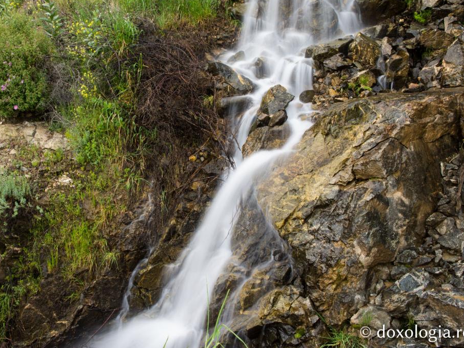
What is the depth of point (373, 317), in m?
3.195
